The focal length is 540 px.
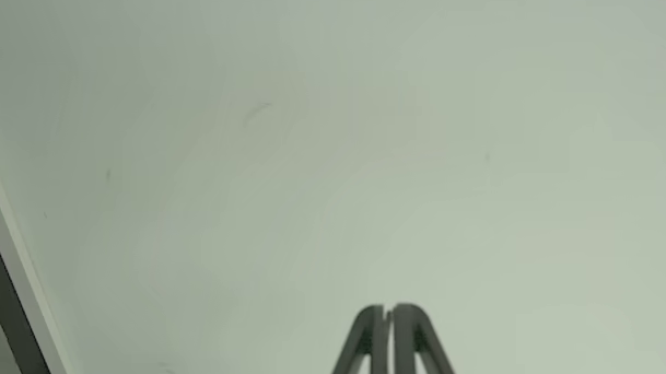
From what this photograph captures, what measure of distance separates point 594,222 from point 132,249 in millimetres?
532

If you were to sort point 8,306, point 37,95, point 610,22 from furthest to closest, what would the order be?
1. point 8,306
2. point 37,95
3. point 610,22

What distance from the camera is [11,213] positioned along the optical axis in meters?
0.632

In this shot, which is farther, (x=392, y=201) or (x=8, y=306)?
(x=8, y=306)

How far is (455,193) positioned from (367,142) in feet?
0.360

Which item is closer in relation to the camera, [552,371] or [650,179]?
[650,179]

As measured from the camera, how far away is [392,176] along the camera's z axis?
1.897ft

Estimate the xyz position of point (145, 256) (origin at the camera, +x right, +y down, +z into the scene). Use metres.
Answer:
(-0.222, 0.084, 0.642)

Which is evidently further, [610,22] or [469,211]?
[469,211]

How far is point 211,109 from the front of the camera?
0.567 metres

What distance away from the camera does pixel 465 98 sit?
21.35 inches

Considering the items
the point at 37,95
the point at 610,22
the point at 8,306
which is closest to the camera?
the point at 610,22

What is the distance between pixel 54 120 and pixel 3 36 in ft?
0.284

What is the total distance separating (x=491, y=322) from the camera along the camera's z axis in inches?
25.14

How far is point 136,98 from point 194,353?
0.332m

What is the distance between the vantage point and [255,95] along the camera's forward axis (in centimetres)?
55.8

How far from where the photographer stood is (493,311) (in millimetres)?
634

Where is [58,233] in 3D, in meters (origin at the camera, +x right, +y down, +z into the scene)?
(-0.320, 0.056, 0.640)

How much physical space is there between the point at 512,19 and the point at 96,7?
38.5 centimetres

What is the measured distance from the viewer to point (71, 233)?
25.15 inches

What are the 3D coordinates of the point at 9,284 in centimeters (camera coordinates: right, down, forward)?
(-39.7, 12.0, 66.3)

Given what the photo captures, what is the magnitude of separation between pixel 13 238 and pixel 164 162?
211mm

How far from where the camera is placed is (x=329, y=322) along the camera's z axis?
0.658m
